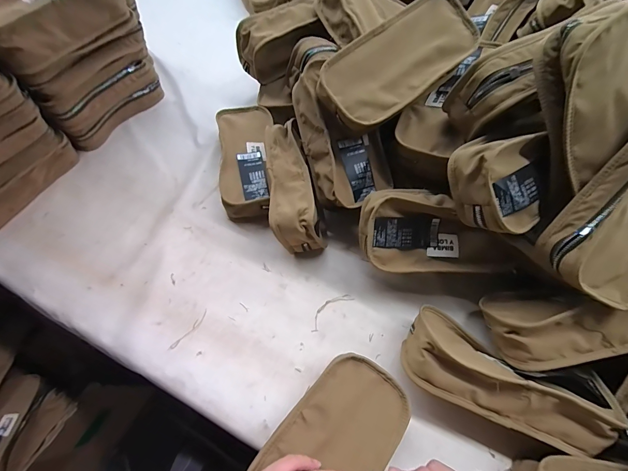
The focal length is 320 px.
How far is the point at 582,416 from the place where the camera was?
0.933 feet

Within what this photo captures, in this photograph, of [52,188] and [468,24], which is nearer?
[468,24]

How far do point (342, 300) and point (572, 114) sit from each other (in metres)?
0.296

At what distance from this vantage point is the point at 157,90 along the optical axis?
0.589 metres

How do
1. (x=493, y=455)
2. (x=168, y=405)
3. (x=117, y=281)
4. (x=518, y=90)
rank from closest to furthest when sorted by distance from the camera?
(x=518, y=90), (x=493, y=455), (x=117, y=281), (x=168, y=405)

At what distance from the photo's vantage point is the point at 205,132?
1.846 ft

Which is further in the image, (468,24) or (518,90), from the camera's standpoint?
(468,24)

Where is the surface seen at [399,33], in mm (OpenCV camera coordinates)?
(99, -232, 371)

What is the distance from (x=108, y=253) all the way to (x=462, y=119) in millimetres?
478

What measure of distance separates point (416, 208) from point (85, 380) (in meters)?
0.762

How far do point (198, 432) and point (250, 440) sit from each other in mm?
218

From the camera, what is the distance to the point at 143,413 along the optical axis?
39.29 inches

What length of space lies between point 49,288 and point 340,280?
0.379 meters

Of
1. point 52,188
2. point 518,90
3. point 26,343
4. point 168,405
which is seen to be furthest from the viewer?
point 168,405

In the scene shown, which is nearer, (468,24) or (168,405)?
(468,24)

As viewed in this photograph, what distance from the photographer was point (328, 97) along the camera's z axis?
0.372m

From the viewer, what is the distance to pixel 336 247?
45.5cm

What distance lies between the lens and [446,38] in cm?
37.3

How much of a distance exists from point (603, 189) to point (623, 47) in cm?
11.3

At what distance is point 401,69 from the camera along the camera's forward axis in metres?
0.377

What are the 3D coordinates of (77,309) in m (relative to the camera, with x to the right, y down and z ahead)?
(-0.297, 0.093, 0.405)

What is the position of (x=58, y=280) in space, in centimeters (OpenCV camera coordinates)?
(-33.4, 5.9, 42.2)

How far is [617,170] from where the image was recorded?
282 mm
